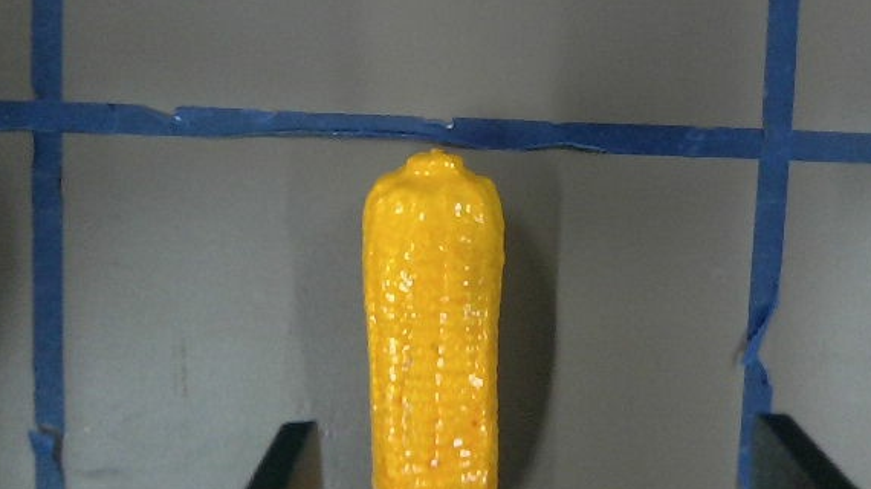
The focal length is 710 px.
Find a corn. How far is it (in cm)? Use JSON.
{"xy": [433, 216], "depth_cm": 19.5}
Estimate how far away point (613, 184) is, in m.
0.228
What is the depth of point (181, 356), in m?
0.232
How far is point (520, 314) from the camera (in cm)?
23.1
